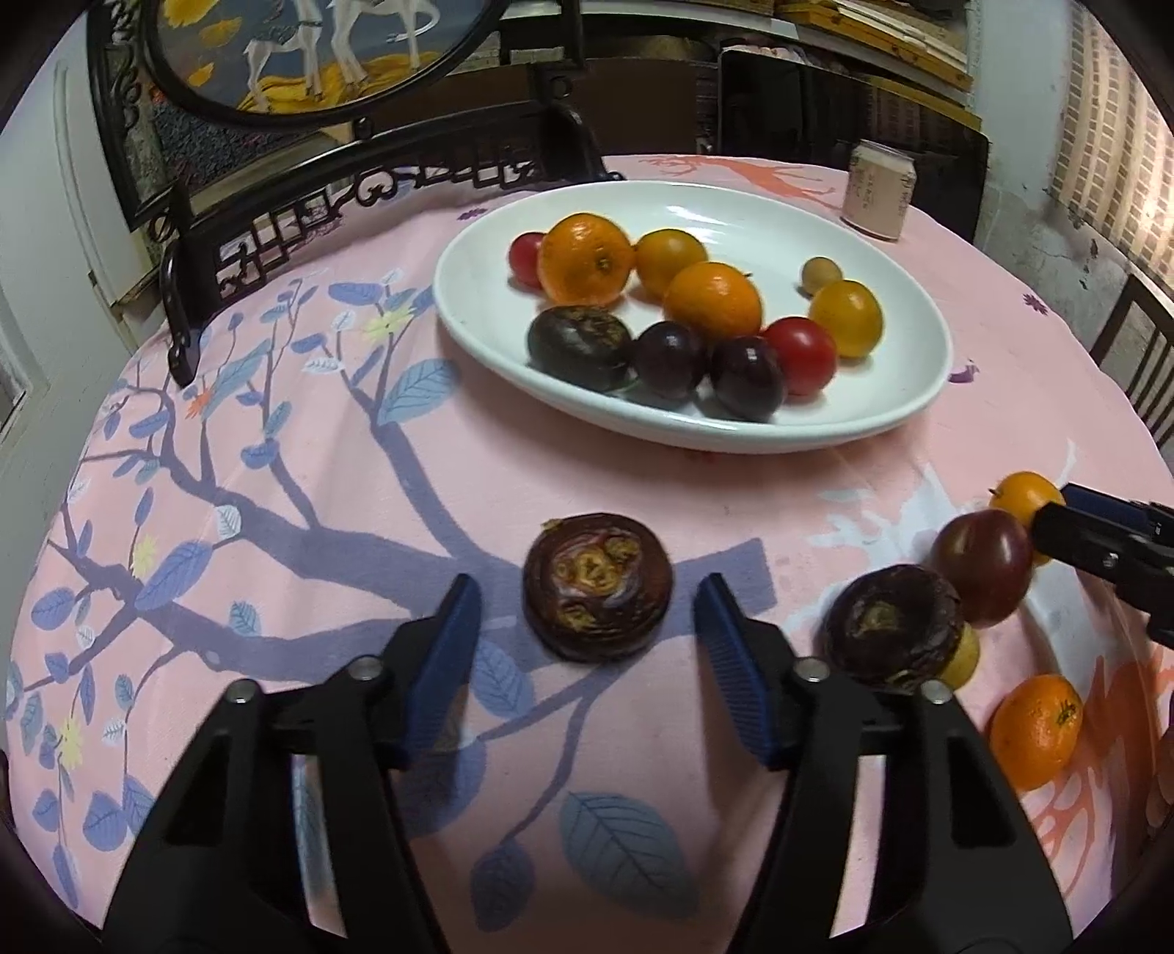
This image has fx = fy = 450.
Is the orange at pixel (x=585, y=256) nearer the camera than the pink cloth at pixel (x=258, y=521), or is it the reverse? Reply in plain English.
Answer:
In the comparison between the orange at pixel (x=585, y=256) and the pink cloth at pixel (x=258, y=521), the closer to the camera is the pink cloth.
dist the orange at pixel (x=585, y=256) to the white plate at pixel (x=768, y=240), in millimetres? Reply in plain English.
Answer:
The 3D distance between the orange at pixel (x=585, y=256) and the white plate at pixel (x=768, y=240) comes to 161 millimetres.
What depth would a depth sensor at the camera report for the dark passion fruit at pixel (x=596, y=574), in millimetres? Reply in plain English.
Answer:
The camera sees the dark passion fruit at pixel (x=596, y=574) at a depth of 109 millimetres.
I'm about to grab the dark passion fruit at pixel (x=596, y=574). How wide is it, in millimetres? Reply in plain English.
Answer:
The dark passion fruit at pixel (x=596, y=574) has a width of 37 millimetres.
